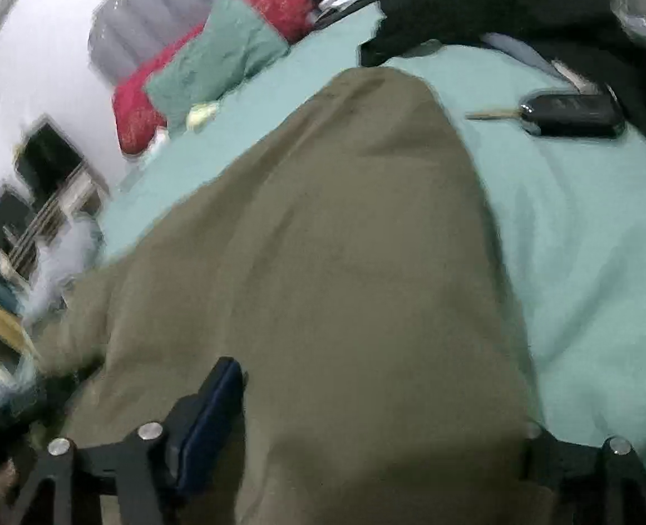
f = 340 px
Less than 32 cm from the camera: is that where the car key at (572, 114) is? Yes.
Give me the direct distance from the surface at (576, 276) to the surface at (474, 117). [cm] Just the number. 14.3
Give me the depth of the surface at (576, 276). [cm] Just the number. 10.7
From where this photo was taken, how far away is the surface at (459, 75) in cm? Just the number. 25.4
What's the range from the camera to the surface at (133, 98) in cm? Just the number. 131.7
